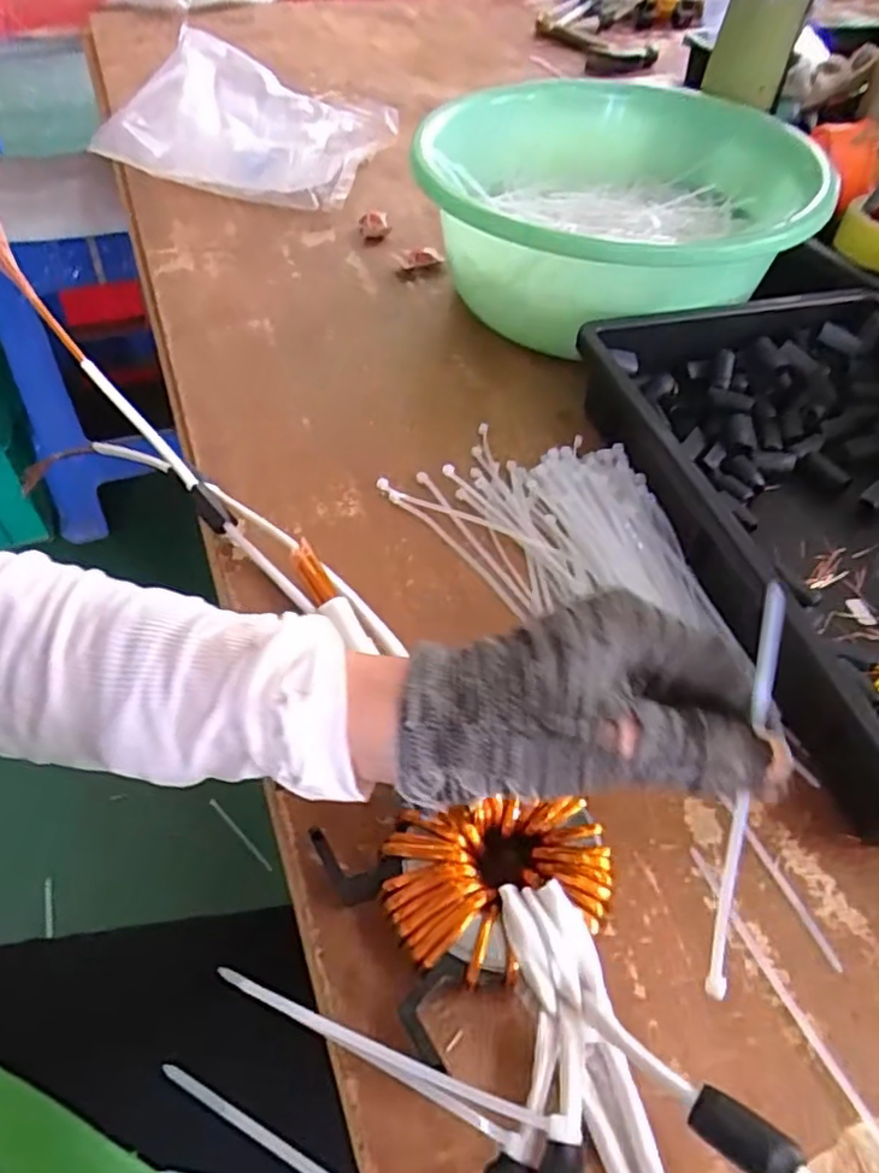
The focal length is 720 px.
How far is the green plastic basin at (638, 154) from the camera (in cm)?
59.6
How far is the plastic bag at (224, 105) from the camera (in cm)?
74.1
